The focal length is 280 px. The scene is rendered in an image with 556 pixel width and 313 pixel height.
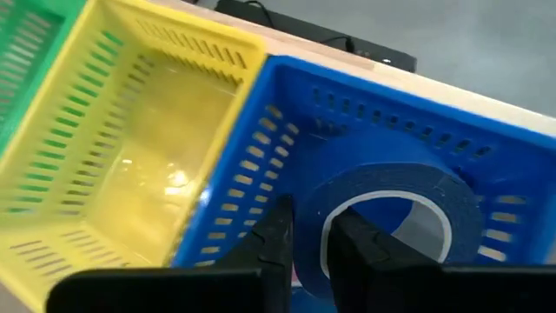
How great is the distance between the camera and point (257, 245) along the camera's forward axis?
0.215ft

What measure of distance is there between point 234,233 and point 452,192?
0.310 feet

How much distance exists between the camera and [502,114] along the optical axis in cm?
14.5

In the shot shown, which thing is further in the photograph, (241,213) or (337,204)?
(241,213)

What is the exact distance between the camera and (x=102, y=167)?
189 mm

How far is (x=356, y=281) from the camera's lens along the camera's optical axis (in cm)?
6.6

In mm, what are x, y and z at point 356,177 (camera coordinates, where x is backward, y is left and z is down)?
(-85, -22, 6)

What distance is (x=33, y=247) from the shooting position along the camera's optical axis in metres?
0.150

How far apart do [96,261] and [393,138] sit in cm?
17.5

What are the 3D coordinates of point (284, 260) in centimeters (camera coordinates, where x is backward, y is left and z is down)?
(-6.1, 0.0, 2.3)

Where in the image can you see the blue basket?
(299, 99)

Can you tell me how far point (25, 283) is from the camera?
132mm

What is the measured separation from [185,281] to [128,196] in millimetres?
179

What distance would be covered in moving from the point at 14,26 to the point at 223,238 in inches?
9.40

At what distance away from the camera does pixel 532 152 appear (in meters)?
0.093

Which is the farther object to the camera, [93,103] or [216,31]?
[93,103]

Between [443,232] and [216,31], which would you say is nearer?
[443,232]

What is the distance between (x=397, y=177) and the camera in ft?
0.280
